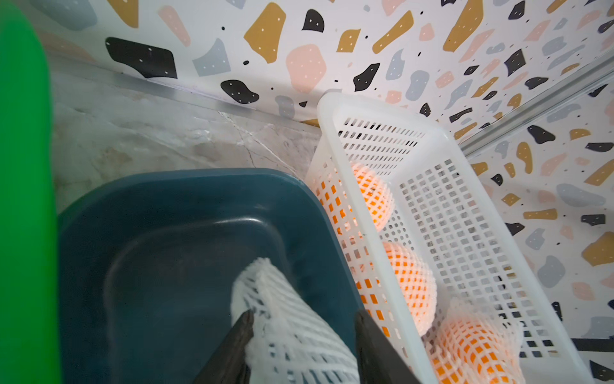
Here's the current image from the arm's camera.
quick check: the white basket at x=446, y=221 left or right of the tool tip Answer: Should be right.
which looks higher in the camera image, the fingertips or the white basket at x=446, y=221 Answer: In the camera image, the white basket at x=446, y=221 appears higher than the fingertips.
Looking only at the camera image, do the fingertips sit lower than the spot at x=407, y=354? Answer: No.
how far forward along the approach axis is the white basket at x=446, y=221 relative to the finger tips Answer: Around 18.9 centimetres to go.
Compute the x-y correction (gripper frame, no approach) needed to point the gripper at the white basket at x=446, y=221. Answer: It's 19.7 centimetres to the right and 7.2 centimetres down in the gripper's frame.
